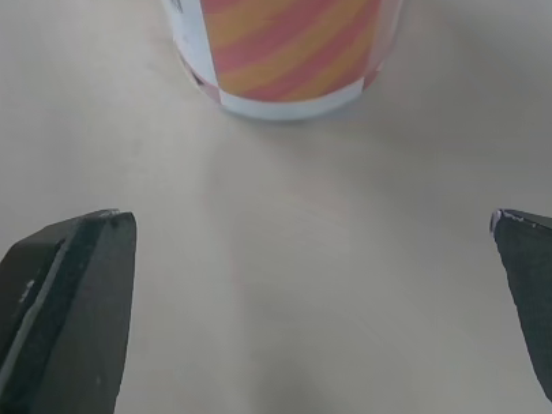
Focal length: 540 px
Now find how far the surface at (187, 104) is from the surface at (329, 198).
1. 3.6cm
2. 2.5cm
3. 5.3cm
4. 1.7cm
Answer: 3
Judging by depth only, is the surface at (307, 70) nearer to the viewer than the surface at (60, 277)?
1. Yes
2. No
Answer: 2
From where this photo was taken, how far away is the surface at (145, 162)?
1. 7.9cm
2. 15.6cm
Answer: 2
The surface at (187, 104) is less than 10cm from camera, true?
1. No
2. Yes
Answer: 1
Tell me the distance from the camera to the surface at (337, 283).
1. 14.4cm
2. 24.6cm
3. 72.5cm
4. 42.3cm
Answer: 1
